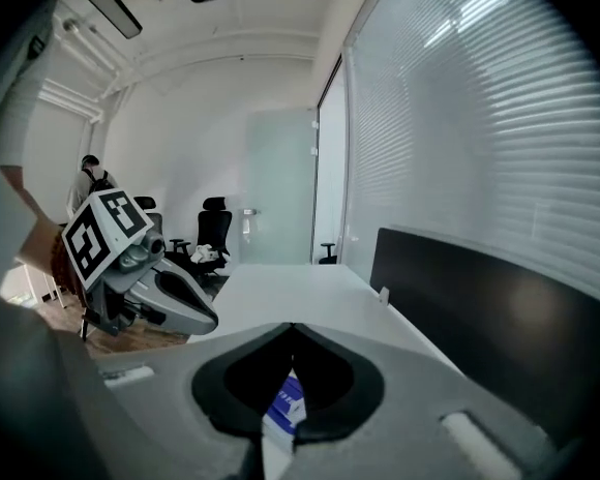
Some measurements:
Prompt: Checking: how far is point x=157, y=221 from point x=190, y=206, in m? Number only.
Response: 0.54

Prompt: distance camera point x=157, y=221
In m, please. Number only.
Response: 1.72

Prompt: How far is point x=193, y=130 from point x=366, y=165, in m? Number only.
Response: 2.34

